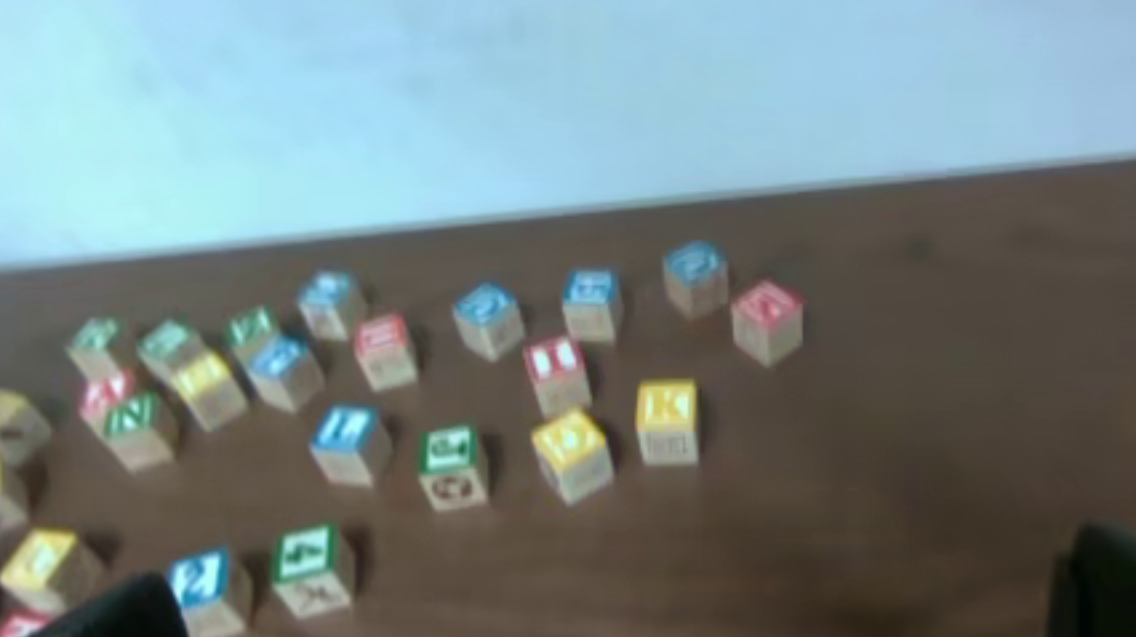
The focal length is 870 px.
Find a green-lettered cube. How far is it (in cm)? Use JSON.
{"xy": [449, 451], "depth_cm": 45.2}
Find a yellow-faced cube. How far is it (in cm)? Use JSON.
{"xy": [9, 430], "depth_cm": 53.0}
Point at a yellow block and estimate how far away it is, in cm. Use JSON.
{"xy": [566, 438], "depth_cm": 44.6}
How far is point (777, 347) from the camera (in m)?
0.498
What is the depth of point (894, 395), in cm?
47.1
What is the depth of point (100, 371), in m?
0.574
